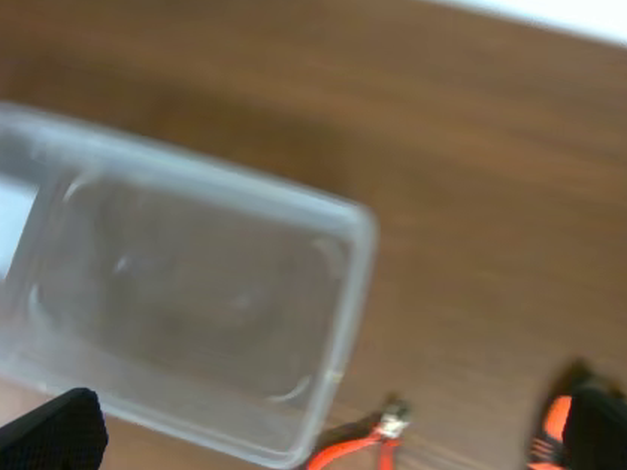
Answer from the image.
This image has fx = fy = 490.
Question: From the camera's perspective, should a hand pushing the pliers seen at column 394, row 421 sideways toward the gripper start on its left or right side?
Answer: right

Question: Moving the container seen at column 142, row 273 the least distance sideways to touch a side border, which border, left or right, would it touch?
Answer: left

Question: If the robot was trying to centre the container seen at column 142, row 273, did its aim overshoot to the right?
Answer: yes

